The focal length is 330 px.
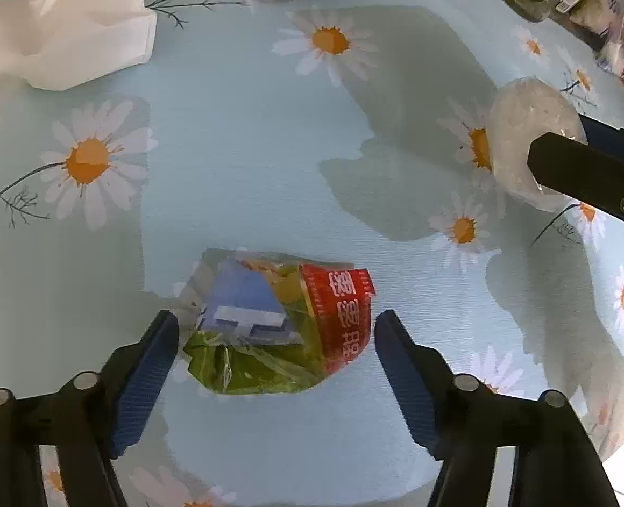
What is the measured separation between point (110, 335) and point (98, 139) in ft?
0.285

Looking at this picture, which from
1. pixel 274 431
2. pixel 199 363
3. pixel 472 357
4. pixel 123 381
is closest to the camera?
pixel 123 381

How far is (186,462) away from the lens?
0.117m

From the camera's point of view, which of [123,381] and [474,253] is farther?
[474,253]

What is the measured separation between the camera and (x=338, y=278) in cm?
12.3

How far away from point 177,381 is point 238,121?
0.371ft

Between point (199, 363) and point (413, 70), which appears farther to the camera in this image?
point (413, 70)

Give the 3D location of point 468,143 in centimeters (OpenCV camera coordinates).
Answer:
(8.4, -5.6, 15.5)

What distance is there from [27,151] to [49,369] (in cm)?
10.5

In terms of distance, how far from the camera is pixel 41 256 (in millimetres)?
111

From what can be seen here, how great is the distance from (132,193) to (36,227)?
0.170 feet

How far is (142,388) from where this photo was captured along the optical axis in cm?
7.9

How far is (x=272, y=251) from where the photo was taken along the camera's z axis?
0.432 feet

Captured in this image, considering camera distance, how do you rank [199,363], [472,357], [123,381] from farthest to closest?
[472,357], [199,363], [123,381]

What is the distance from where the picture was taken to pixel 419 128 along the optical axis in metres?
0.150

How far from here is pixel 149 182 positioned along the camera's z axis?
0.124 m

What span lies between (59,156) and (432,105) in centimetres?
18.7

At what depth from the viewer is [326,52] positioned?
5.68 inches

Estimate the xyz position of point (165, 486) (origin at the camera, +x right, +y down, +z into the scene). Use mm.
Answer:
(-63, 109, 114)

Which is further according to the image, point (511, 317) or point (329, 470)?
point (511, 317)

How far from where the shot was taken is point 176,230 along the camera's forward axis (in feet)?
0.409

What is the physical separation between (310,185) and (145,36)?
10.2cm

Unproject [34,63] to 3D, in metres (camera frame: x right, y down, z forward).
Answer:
(-0.107, -0.073, 0.079)
